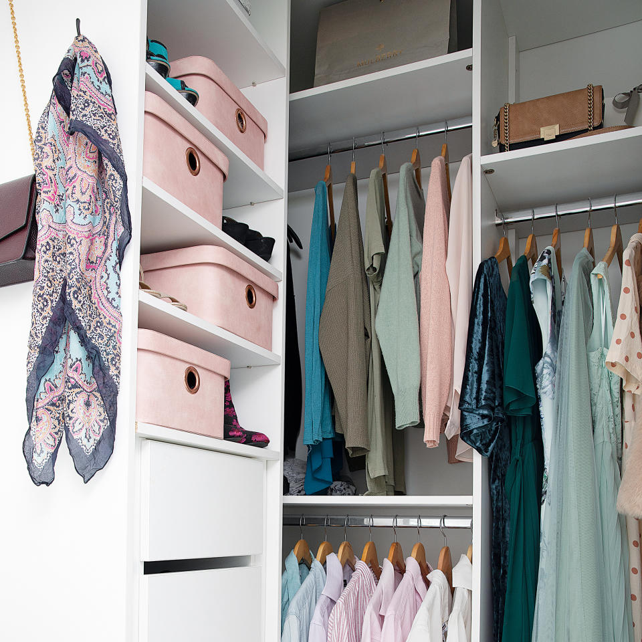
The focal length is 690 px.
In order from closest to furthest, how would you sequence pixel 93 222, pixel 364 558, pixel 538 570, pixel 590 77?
1. pixel 93 222
2. pixel 538 570
3. pixel 364 558
4. pixel 590 77

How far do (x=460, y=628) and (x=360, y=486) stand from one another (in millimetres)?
729

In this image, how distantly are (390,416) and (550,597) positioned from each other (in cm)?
60

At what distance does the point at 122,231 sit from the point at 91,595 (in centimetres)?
61

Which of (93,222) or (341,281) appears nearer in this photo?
(93,222)

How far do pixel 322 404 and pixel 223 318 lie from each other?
0.47m

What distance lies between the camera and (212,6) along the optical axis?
164 centimetres

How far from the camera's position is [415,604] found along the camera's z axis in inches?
67.7

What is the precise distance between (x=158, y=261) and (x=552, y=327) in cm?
97

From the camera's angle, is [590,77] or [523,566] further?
[590,77]

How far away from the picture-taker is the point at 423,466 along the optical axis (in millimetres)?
2227

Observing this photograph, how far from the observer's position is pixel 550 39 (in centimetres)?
232

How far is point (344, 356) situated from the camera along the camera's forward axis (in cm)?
186

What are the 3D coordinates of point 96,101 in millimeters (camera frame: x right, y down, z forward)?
(-395, -386, 1220)

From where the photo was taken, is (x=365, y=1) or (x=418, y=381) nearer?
(x=418, y=381)

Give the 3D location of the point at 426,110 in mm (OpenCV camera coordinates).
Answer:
(325, -644, 2119)

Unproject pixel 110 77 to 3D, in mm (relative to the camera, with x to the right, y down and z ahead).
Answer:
(-389, -448, 1274)

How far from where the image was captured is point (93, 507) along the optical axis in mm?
1172

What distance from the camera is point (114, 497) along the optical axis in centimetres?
116

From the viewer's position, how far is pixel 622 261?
5.56 ft

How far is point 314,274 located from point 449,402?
0.57m

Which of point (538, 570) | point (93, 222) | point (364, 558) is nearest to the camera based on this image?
point (93, 222)

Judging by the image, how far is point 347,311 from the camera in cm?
188
